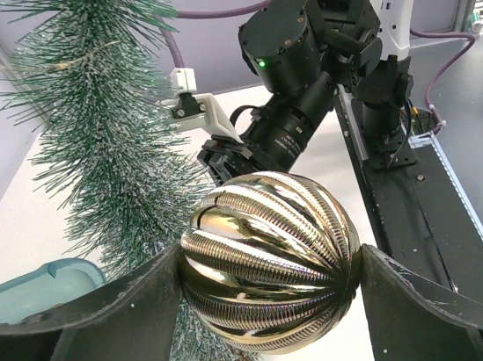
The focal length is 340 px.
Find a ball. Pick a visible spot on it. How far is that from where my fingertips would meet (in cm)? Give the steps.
Where the fingertips would meet: pixel (273, 254), depth ≈ 14.9 cm
Ball: pixel (271, 245), depth ≈ 12.0 cm
Forward = object depth − fingertip depth = 12.0 − 14.9 = -2.9 cm
Right of the fingertips ≈ 0.0 cm
Down from the fingertips ≈ -0.7 cm
Distance = √(forward² + right² + down²) = √((-2.9)² + 0.0² + (-0.7)²) = 3.0 cm
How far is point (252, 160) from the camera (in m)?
0.306
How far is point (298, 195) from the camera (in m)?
0.130
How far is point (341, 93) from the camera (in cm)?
70.1
